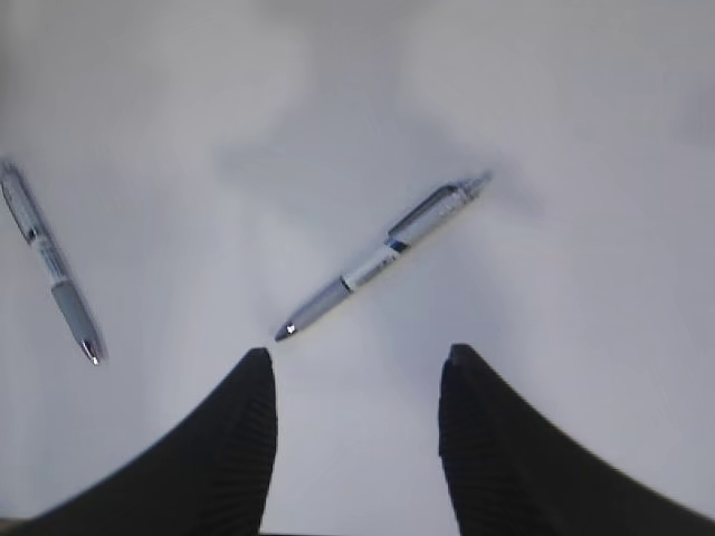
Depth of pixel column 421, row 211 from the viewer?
~11.8 inches
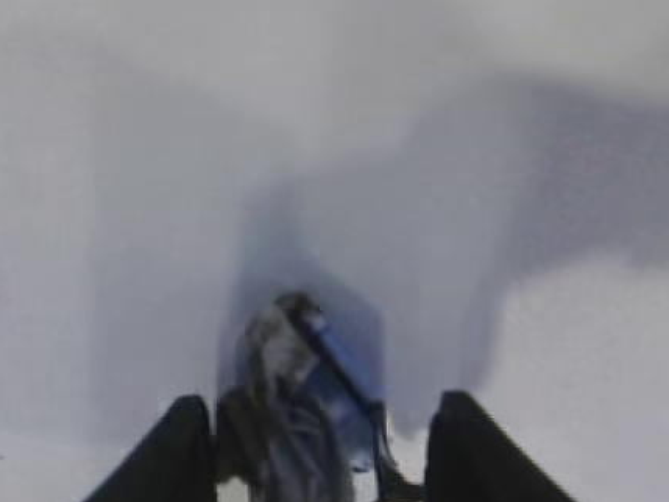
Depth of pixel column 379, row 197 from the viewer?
~4.8 inches
